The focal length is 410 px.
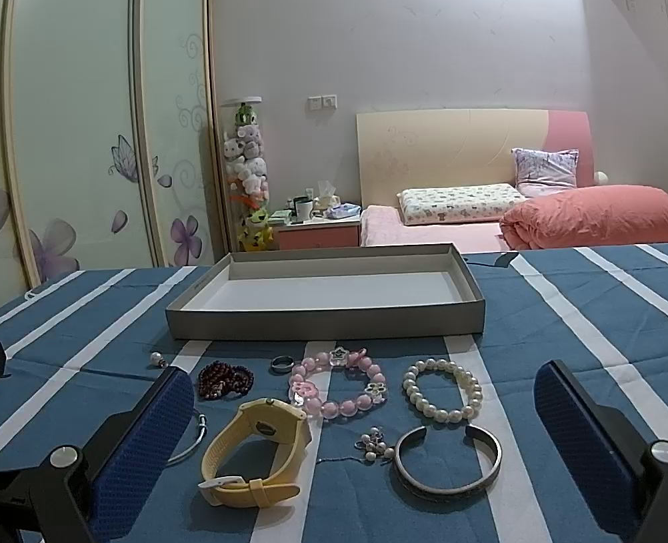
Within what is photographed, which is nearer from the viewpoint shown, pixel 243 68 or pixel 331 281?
pixel 331 281

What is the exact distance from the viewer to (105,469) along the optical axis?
67 mm

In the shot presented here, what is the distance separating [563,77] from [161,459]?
2.78 m

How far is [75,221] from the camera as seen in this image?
1203mm

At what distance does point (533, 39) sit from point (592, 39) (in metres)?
0.45

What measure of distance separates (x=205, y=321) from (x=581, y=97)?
2.67m

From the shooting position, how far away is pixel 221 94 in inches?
91.70

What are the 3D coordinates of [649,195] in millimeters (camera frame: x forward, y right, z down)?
(1162, 1149, -263)

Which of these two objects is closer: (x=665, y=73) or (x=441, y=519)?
(x=441, y=519)

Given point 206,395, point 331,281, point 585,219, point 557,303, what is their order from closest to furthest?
point 206,395
point 557,303
point 331,281
point 585,219

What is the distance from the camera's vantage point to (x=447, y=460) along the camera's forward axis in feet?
0.76

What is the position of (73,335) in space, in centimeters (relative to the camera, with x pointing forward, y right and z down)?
(43.9, -32.9, 8.3)

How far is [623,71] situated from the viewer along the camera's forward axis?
6.575 ft

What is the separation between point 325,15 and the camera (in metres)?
2.13

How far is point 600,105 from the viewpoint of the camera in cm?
210.4

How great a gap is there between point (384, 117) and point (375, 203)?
509mm

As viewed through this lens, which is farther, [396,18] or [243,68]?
[243,68]

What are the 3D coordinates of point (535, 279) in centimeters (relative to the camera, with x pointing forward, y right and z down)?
(48.8, 25.8, 1.3)

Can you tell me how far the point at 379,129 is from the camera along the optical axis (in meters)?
2.27

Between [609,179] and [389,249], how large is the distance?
248.0 cm

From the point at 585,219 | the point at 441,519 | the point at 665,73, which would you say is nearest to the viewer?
the point at 441,519

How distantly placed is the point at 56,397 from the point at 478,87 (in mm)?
2495

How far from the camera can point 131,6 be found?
1377 millimetres
